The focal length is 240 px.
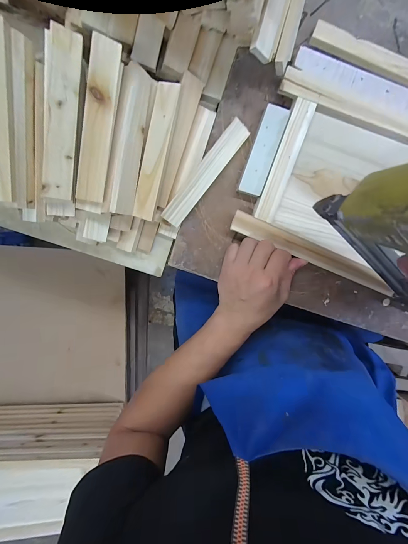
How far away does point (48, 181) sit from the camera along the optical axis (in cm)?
24.4

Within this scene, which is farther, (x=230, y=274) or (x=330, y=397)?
(x=230, y=274)

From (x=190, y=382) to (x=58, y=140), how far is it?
324 mm

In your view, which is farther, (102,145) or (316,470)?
(102,145)

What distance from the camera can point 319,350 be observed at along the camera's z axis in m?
0.336

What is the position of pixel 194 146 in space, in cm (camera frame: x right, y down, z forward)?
(-1.2, -16.3, 31.1)

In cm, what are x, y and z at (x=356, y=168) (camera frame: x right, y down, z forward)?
(21.0, -14.3, 33.2)

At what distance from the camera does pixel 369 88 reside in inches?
12.05

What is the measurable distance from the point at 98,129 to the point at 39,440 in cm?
74.2

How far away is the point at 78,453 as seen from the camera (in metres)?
0.569

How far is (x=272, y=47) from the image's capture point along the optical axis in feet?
0.854

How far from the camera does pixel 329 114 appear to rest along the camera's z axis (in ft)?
1.016

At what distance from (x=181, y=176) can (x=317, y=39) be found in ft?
0.758

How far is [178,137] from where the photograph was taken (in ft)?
0.974

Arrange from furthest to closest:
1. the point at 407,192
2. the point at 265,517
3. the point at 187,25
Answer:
the point at 187,25 > the point at 265,517 > the point at 407,192

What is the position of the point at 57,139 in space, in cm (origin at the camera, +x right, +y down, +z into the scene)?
(-14.7, -13.3, 24.1)

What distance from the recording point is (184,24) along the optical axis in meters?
0.272

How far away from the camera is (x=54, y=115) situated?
237mm

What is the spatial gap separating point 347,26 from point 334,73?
68 millimetres

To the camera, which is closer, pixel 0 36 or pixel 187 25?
pixel 0 36

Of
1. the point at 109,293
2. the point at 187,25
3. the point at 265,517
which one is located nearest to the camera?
the point at 265,517

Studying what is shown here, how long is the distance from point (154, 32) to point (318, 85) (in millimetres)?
204

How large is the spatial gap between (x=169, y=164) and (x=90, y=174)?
9.5 centimetres
